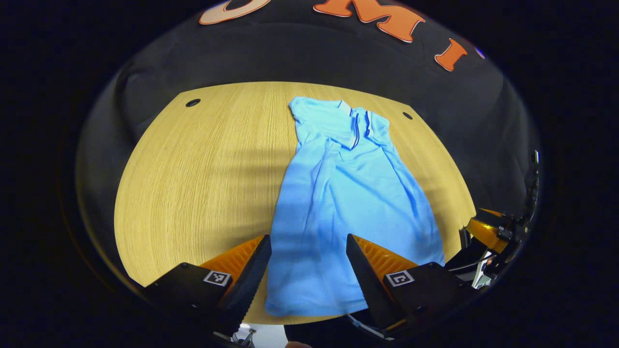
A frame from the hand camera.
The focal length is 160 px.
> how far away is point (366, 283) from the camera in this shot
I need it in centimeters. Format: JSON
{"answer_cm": 8.1}
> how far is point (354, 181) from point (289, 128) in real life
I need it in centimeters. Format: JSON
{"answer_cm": 20.1}
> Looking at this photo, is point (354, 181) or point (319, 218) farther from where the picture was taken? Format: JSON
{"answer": "point (354, 181)"}
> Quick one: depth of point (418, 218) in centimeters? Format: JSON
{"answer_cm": 26.7}
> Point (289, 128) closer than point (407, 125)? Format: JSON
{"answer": true}
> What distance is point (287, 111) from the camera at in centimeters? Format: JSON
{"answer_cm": 38.4}
